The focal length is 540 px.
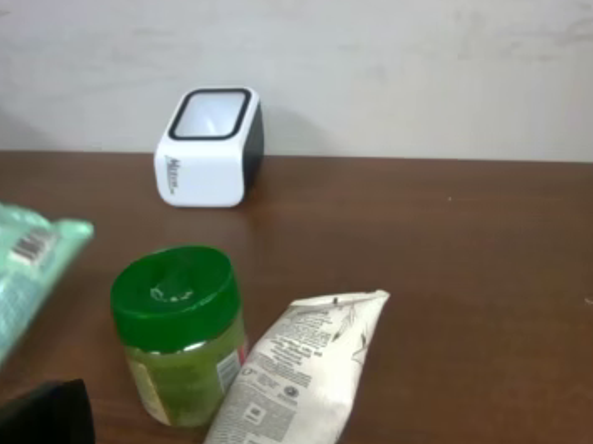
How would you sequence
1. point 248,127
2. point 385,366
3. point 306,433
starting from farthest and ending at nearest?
1. point 248,127
2. point 385,366
3. point 306,433

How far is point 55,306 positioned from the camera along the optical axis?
0.44 metres

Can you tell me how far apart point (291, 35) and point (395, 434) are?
43.8 cm

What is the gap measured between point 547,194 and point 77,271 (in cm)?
43.9

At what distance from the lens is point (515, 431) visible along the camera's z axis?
286mm

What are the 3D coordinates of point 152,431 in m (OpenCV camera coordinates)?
(-0.081, 0.119, 0.317)

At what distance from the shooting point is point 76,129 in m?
0.72

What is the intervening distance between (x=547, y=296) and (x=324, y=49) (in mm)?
351

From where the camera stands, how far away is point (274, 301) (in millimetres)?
412

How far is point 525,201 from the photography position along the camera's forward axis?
509 millimetres

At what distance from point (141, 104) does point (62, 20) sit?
0.12 meters

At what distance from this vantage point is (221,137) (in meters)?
0.54

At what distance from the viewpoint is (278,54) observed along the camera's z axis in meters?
0.60

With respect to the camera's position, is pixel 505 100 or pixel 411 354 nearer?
pixel 411 354

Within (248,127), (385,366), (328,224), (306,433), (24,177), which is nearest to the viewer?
(306,433)

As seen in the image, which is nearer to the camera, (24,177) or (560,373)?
(560,373)

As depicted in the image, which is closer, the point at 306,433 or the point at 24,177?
the point at 306,433

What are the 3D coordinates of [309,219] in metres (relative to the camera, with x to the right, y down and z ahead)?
(0.014, -0.002, 0.517)

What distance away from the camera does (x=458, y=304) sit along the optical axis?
384 millimetres

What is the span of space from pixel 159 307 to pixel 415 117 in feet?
1.34

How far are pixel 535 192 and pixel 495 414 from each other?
0.29 metres

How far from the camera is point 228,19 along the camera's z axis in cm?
59.7

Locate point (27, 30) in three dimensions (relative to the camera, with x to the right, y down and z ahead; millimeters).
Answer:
(-317, -228, 670)
